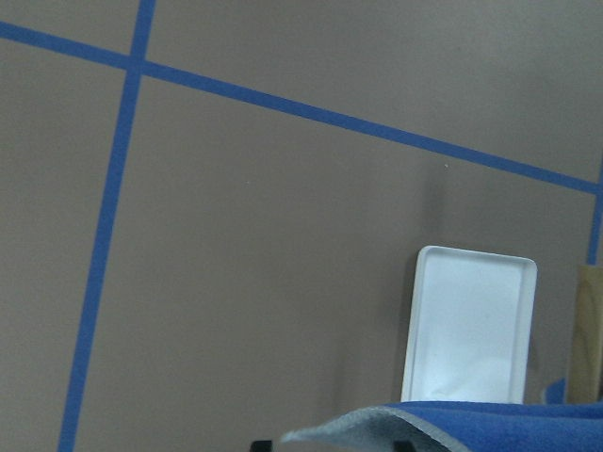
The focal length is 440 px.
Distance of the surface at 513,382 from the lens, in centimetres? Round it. 35
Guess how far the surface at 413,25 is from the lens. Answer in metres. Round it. 0.34
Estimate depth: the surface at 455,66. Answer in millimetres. 347
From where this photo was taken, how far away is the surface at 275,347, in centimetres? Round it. 32
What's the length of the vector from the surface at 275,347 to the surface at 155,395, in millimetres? 88
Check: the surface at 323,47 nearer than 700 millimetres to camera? Yep
